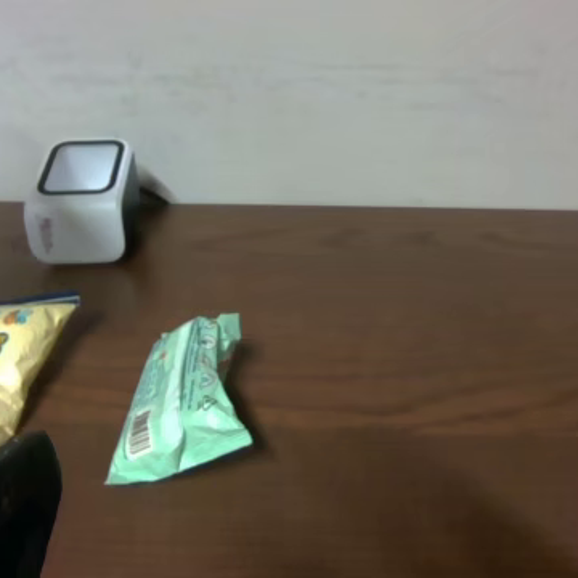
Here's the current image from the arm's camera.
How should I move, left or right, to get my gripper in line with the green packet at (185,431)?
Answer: The green packet at (185,431)? left.
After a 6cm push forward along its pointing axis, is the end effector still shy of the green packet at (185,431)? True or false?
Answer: True
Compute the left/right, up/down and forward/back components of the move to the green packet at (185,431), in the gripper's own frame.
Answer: Go 7.0cm left, 11.5cm down and 14.9cm forward.
